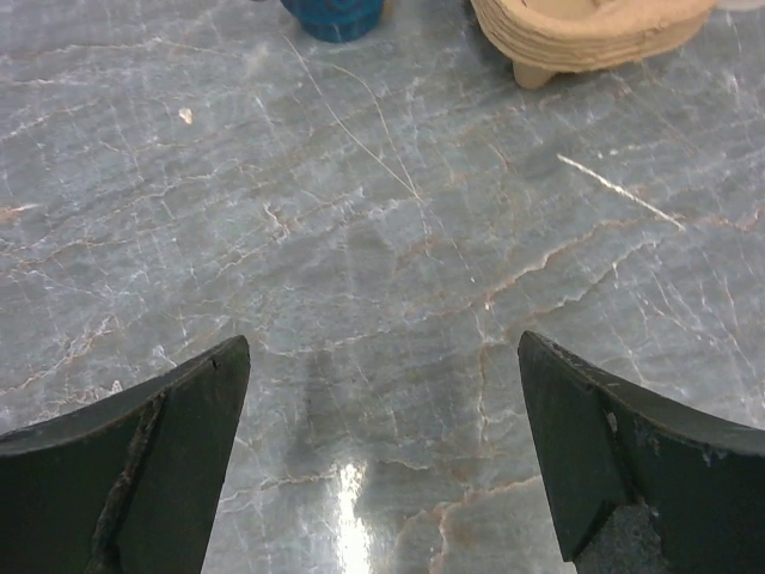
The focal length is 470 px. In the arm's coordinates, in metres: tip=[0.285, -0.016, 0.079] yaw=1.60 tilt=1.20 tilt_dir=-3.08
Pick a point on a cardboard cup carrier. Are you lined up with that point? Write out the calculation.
Cardboard cup carrier: pixel (586, 30)
Spot straight below the gripper: (396, 376)
Gap right in the image ≈ 0.081 m
Gap up in the image ≈ 0.127 m
Image right, in the arm's axes = (cos(yaw), sin(yaw)) = (cos(1.60), sin(1.60)) = (-0.029, 1.000)
Image up, in the arm's axes = (-sin(yaw), cos(yaw)) = (-1.000, -0.029)
Move = gap right · image right + gap up · image up = 0.081 · (-0.029, 1.000) + 0.127 · (-1.000, -0.029) = (-0.129, 0.077) m
New position = tip + move = (0.285, -0.016) + (-0.129, 0.077) = (0.156, 0.061) m
Distance to move = √((-0.129)² + 0.077²) = 0.150 m
Lined up (within 0.02 m)? 0.150 ≥ 0.02, so no
